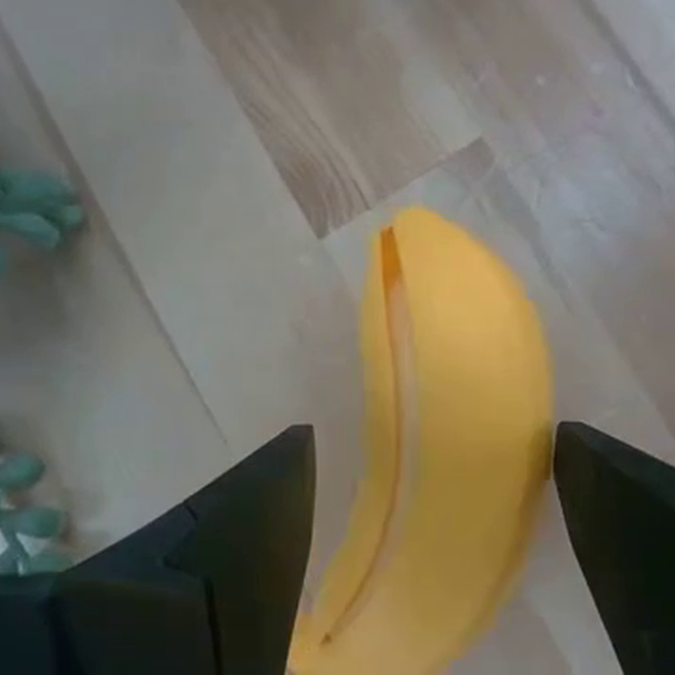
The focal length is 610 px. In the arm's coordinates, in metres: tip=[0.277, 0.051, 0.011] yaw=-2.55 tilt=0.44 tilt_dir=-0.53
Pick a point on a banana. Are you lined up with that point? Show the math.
Banana: at (430, 441)
Going straight down, the gripper lands at: (438, 442)
Offset right in the picture: about -0.001 m
Offset up in the picture: about 0.001 m
Picture right, in the arm's axes = (cos(yaw), sin(yaw)) = (cos(-2.55), sin(-2.55)) = (-0.830, -0.558)
Picture up, in the arm's axes = (-sin(yaw), cos(yaw)) = (0.558, -0.830)
Move = offset right * picture right + offset up * picture up = -0.001 * (-0.830, -0.558) + 0.001 * (0.558, -0.830) = (0.001, 0.000) m
Goal = tip + move = (0.277, 0.051) + (0.001, 0.000) = (0.278, 0.051) m
Distance to move = sqrt(0.001^2 + 0.000^2) = 0.001 m
Lined up (within 0.02 m)? 0.001 < 0.02, so yes
